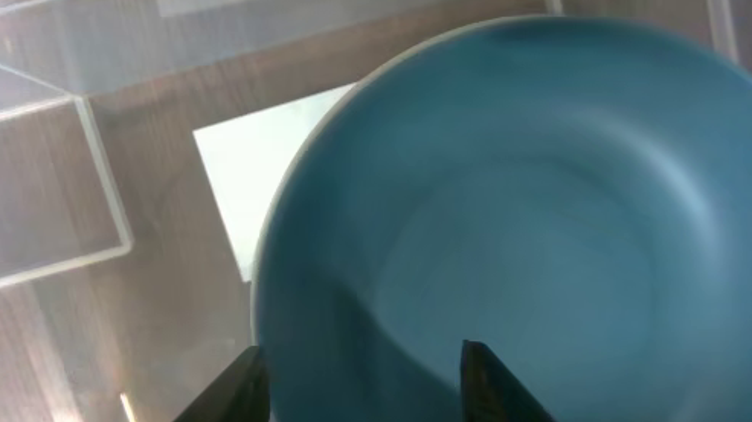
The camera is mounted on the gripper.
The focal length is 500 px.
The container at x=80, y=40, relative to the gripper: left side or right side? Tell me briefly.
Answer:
Left!
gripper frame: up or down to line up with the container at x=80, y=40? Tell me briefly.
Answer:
Shift up.
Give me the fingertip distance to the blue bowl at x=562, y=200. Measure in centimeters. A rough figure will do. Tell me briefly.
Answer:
Approximately 14 centimeters.
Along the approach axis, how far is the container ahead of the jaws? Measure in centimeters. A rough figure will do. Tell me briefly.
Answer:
Estimated 14 centimeters.
